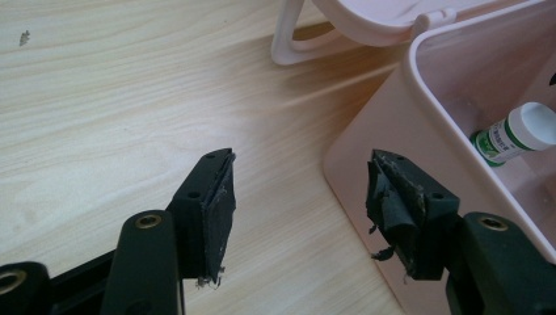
Question: Find the box. Give the pixel, then the depth in metres. If it isn't there, say "missing".
Answer: column 420, row 92, 0.120 metres

Question: Point to the pale wooden table, then give the depth in metres. If it isn't there, say "missing".
Answer: column 118, row 99, 0.223 metres

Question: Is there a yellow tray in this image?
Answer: No

Question: The bottle is how far from the camera? Tell me briefly. If it isn't there, say "missing".
Answer: Somewhere near 0.234 metres.

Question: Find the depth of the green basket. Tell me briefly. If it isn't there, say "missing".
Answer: missing

